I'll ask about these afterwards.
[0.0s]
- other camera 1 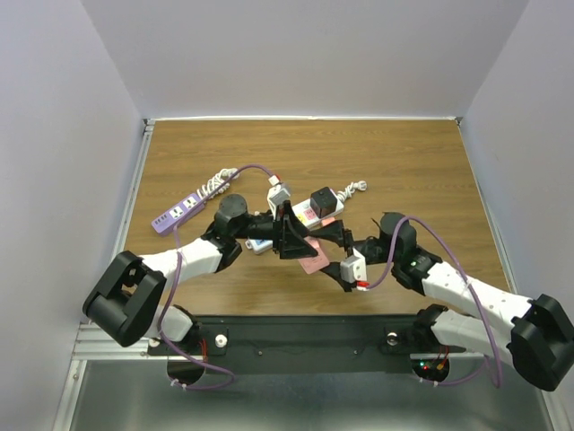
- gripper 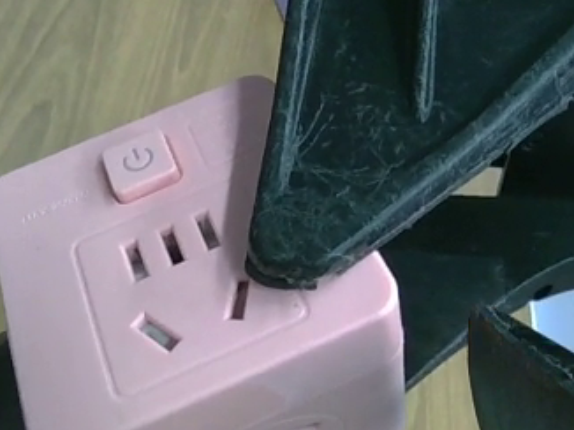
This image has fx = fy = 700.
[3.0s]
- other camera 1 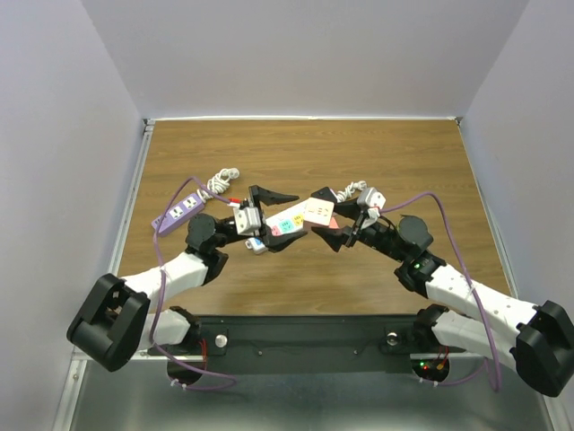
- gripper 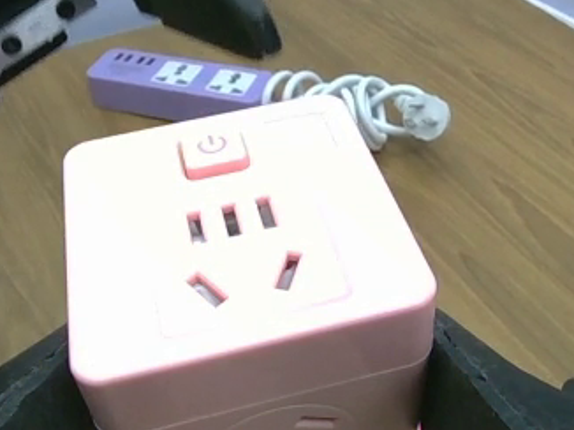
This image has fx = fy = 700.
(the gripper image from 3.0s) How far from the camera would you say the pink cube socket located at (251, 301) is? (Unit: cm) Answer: approximately 11.4 centimeters
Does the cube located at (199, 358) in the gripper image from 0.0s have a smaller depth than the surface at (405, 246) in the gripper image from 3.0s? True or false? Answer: true
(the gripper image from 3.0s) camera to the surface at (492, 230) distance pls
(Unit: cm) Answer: approximately 49.8 centimeters
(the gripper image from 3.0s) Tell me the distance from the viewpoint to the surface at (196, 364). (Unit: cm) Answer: approximately 10.9 centimeters
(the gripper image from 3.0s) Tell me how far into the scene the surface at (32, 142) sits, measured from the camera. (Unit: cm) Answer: approximately 57.0 centimeters
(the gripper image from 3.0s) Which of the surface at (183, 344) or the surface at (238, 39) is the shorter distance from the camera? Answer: the surface at (183, 344)
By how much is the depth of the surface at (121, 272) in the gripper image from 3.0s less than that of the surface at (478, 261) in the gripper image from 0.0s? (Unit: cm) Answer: 5.9 centimeters
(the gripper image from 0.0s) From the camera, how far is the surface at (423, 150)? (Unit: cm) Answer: approximately 10.9 centimeters
